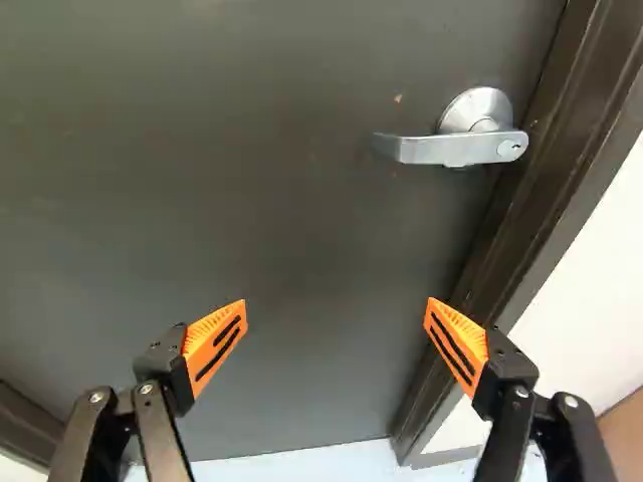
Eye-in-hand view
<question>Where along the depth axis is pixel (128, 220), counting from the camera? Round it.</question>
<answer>~11 inches</answer>
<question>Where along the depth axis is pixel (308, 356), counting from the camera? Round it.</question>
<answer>~20 inches</answer>
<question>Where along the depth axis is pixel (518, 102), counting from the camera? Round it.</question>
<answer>~10 inches</answer>
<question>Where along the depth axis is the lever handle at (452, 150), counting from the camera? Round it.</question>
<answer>~9 inches</answer>
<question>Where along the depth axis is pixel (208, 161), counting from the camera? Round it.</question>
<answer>~10 inches</answer>
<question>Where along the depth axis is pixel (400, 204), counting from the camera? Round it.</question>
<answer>~13 inches</answer>
